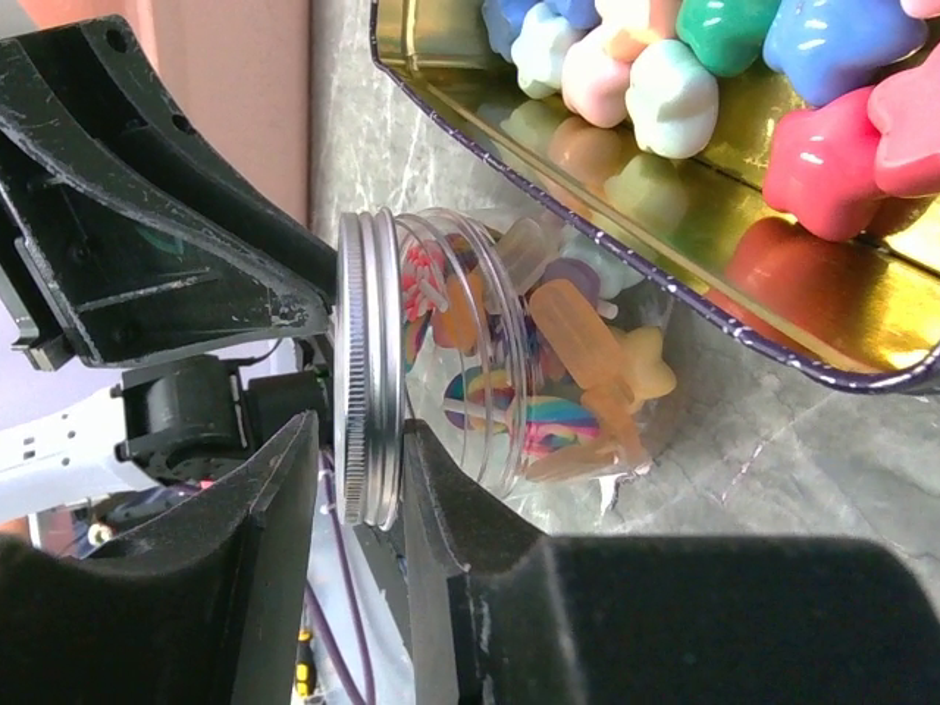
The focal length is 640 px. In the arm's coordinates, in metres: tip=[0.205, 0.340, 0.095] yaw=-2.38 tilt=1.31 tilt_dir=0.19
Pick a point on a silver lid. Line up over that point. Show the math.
Silver lid: pixel (369, 285)
Spot straight below the gripper: (480, 412)
Error right in the picture ≈ 0.005 m, after correcting for the viewing angle (in raw pixels, the point is left of the landing spot)
Error up in the picture ≈ 0.035 m
Picture right, in the arm's axes = (cos(yaw), sin(yaw)) = (cos(-2.38), sin(-2.38)) = (-0.724, -0.690)
Picture up, in the arm's axes = (-sin(yaw), cos(yaw)) = (0.690, -0.724)
Move = error right · picture right + error up · picture up = 0.005 · (-0.724, -0.690) + 0.035 · (0.690, -0.724) = (0.021, -0.029) m
New position = tip + move = (0.205, 0.340) + (0.021, -0.029) = (0.226, 0.311) m
Distance to move = √(0.021² + (-0.029)²) = 0.036 m
Lined up before the move (within 0.02 m)? 0.036 ≥ 0.02, so no
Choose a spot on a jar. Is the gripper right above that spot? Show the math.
Jar: pixel (498, 329)
Spot straight below the gripper: (480, 412)
Error right in the picture ≈ -0.003 m
Error up in the picture ≈ 0.020 m
Picture right, in the arm's axes = (cos(yaw), sin(yaw)) = (cos(-2.38), sin(-2.38)) = (-0.724, -0.690)
Picture up, in the arm's axes = (-sin(yaw), cos(yaw)) = (0.690, -0.724)
Move = error right · picture right + error up · picture up = -0.003 · (-0.724, -0.690) + 0.020 · (0.690, -0.724) = (0.016, -0.012) m
New position = tip + move = (0.205, 0.340) + (0.016, -0.012) = (0.221, 0.328) m
Distance to move = √(0.016² + (-0.012)²) = 0.02000 m
Lined up (within 0.02 m)? 0.02000 ≥ 0.02, so no
